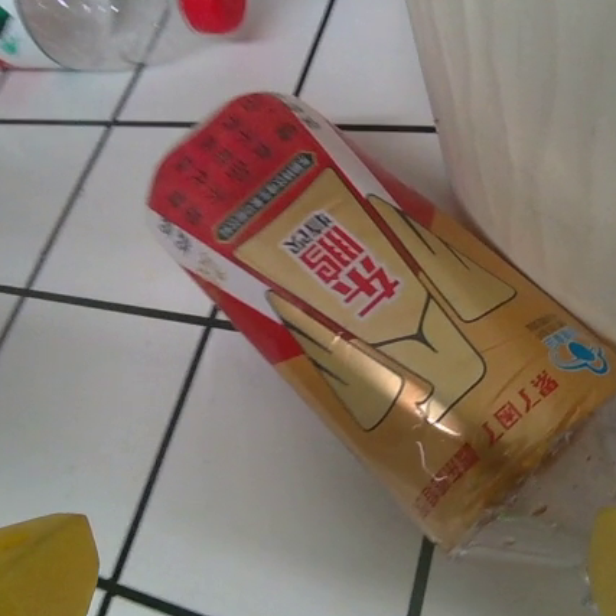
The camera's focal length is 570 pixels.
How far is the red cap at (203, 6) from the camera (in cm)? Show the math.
True size ≈ 2.9 cm
Opposite edges: (181, 6), (244, 6)
Apparent size = 244 − 181 = 63 px
Depth = focal length × true size ÷ apparent size = 570 × 2.9 ÷ 63 = 26.2 cm
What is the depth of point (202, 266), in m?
0.163
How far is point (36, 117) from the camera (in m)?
0.314
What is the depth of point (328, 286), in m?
0.141
